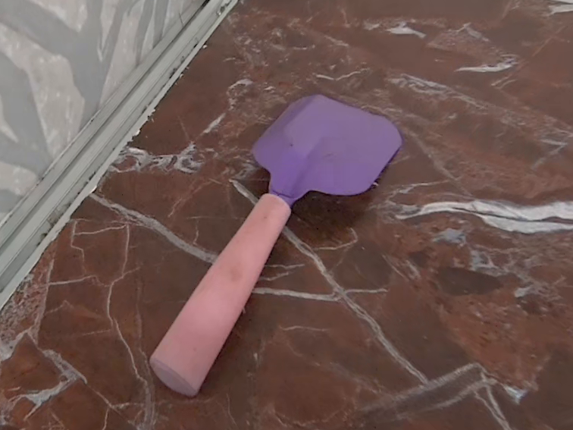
Depth estimate for the counter at (524, 382), please.
Options: 14.6 cm | 26.0 cm | 8.2 cm | 46.3 cm
26.0 cm

Guess how far pixel (176, 64) is from the lens.
Options: 3.7 cm | 37.8 cm | 17.3 cm | 8.0 cm
37.8 cm

Checking: how far is pixel (312, 283) from the counter at (524, 382)?
Options: 6.5 cm | 9.6 cm
9.6 cm

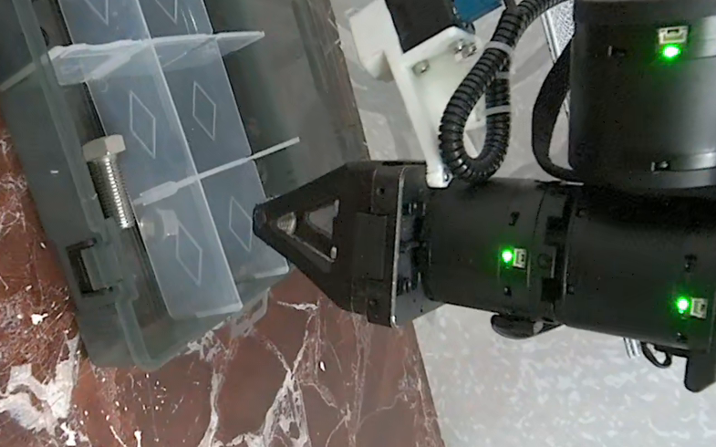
Depth estimate for pixel (147, 71), please.
Options: 31.7 cm | 48.2 cm
31.7 cm

Guess how far pixel (110, 24) is from the lens.
Options: 6.4 cm | 11.0 cm | 18.6 cm | 31.7 cm
31.7 cm

Checking: how far is the organizer box at (30, 171) from pixel (531, 425)?
Options: 499.7 cm | 59.9 cm | 246.3 cm | 121.4 cm
59.9 cm

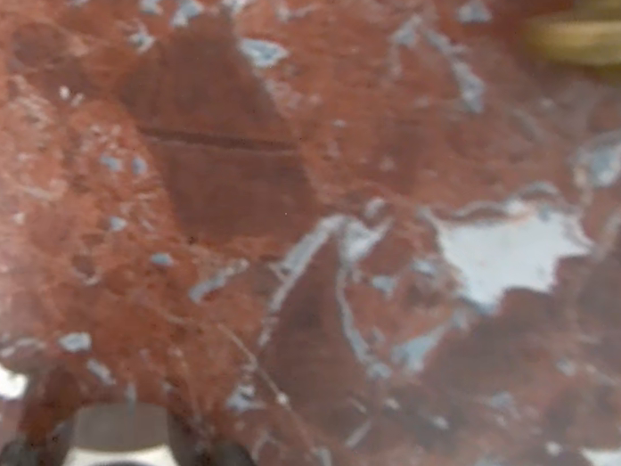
Depth estimate for pixel (353, 457), please.
Options: 30.3 cm | 18.2 cm | 6.6 cm | 10.9 cm
10.9 cm

Guess how far pixel (534, 107) is from the lens.
Options: 9.9 cm | 2.7 cm | 4.1 cm | 6.4 cm
9.9 cm

Checking: how far is pixel (519, 426) from pixel (222, 108)?
Options: 18.2 cm | 6.7 cm | 11.0 cm | 29.9 cm
6.7 cm

